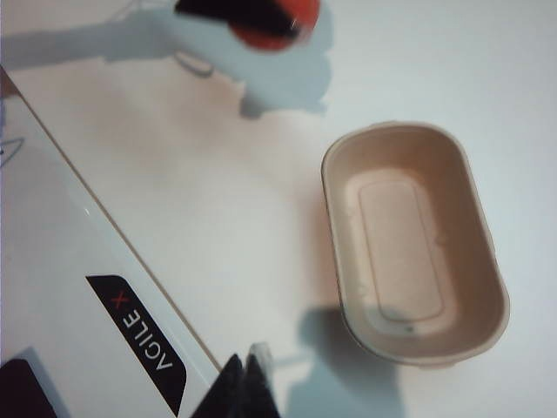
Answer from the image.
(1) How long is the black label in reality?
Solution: Around 0.128 metres
